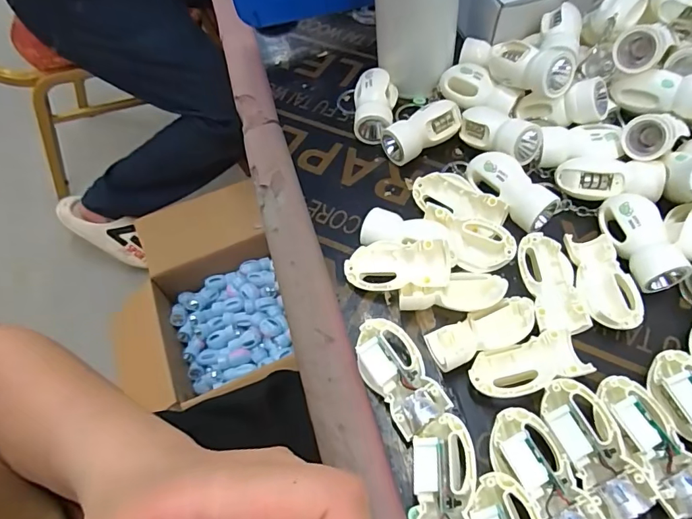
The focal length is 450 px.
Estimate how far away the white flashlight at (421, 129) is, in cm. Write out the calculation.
Opposite edges: (384, 153), (459, 109)
Actual size ≈ 6.7 cm
Size in pixels = sqrt((459 - 384)^2 + (153 - 109)^2) = 87 px
Distance = focal length * actual size / size in pixels = 450 * 6.7 / 87 = 34.7 cm
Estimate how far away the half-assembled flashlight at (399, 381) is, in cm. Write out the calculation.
Opposite edges: (363, 324), (430, 422)
Actual size ≈ 6.7 cm
Size in pixels = sqrt((430 - 363)^2 + (422 - 324)^2) = 119 px
Distance = focal length * actual size / size in pixels = 450 * 6.7 / 119 = 25.3 cm
